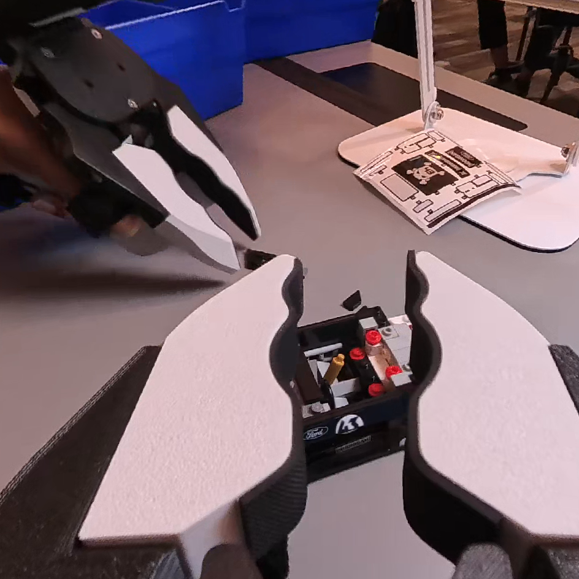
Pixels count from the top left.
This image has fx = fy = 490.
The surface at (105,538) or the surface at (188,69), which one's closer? Of the surface at (188,69) and the surface at (105,538), the lower depth value goes to the surface at (105,538).
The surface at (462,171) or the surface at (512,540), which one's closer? Of the surface at (512,540) and the surface at (462,171), the lower depth value goes to the surface at (512,540).
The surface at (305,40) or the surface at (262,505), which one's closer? Of the surface at (262,505) and the surface at (305,40), the lower depth value goes to the surface at (262,505).
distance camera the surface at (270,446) In camera coordinates, the surface at (270,446) has a depth of 7.5 cm.
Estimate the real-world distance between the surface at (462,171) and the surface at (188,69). The real-world distance between the surface at (462,171) and the surface at (188,69) is approximately 26.3 cm.
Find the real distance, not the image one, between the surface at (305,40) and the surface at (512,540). As the crow flies, the surface at (305,40) to the surface at (512,540) is 71.1 cm.
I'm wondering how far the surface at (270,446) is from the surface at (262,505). Measured point to point, the surface at (262,505) and the surface at (270,446) are 0.9 cm apart.
